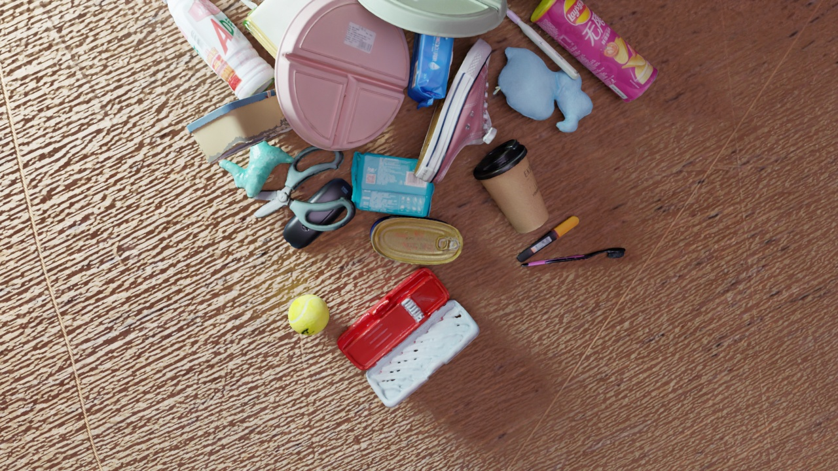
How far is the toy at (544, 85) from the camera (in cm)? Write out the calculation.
Edge pixels: (504, 66), (589, 113)
Physical span across the view ≈ 15.6 cm
Span in pixels = √((589 − 504)² + (113 − 66)²) = 97 px
Focal length ≈ 600 px
Depth = focal length × physical span / span in pixels = 600 × 15.6 / 97 = 96.5 cm
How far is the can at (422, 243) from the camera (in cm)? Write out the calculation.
Edge pixels: (370, 237), (463, 244)
Physical span across the view ≈ 15.1 cm
Span in pixels = √((463 − 370)² + (244 − 237)²) = 93 px
Depth = focal length × physical span / span in pixels = 600 × 15.1 / 93 = 97.4 cm
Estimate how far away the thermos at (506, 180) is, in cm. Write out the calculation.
Edge pixels: (490, 151), (546, 222)
Physical span across the view ≈ 14.5 cm
Span in pixels = √((546 − 490)² + (222 − 151)²) = 90 px
Depth = focal length × physical span / span in pixels = 600 × 14.5 / 90 = 96.7 cm
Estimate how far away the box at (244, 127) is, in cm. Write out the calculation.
Edge pixels: (197, 143), (280, 107)
Physical span across the view ≈ 12.6 cm
Span in pixels = √((280 − 197)² + (143 − 107)²) = 90 px
Depth = focal length × physical span / span in pixels = 600 × 12.6 / 90 = 84.0 cm
